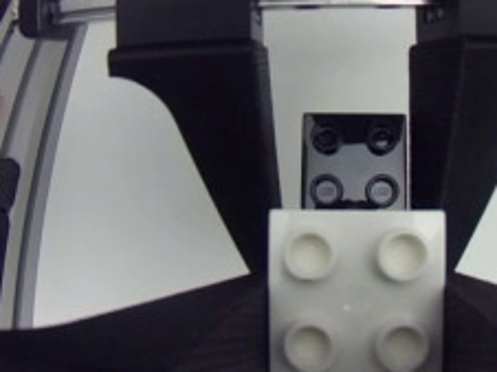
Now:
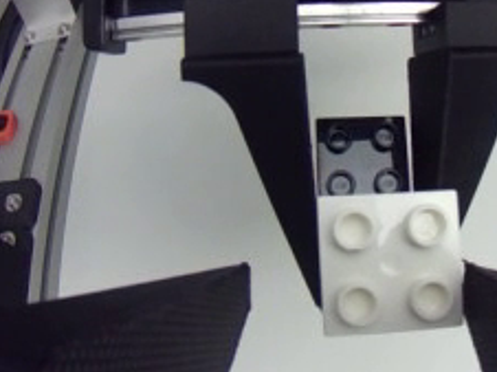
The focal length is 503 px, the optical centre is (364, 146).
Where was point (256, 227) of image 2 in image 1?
hidden
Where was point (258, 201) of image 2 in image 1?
hidden
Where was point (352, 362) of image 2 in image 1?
out of view
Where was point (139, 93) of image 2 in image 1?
hidden
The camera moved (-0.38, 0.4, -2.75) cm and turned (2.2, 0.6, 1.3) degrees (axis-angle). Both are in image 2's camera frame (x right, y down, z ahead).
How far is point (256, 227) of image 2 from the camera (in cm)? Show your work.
Same point in image 1: hidden, so can't triangulate
Depth by eye ≈ 33.4 cm
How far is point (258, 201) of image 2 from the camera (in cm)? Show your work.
Same point in image 1: hidden, so can't triangulate
Depth by eye ≈ 34.6 cm
